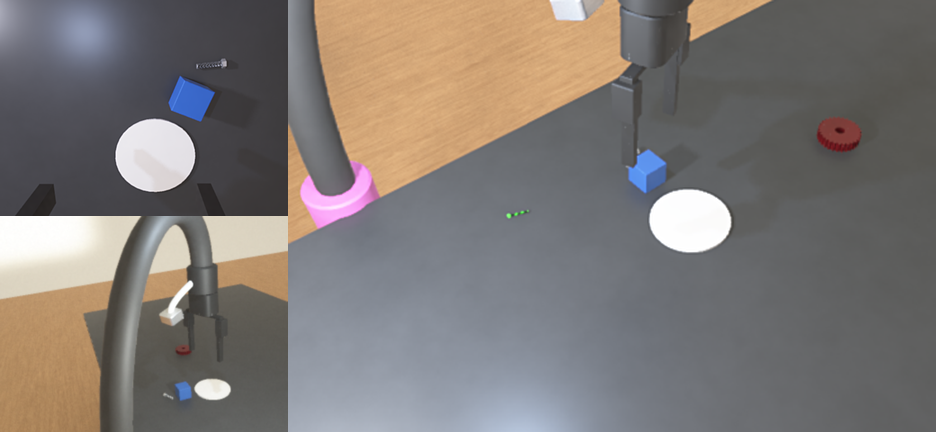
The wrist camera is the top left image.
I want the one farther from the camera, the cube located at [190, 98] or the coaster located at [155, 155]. My answer is the coaster.
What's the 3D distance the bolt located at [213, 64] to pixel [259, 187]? About 18.1 centimeters, straight-line.
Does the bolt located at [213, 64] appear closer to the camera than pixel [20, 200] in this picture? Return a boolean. True
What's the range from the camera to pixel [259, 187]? That's 29.8 centimeters.
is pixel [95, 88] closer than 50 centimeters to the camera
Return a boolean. True
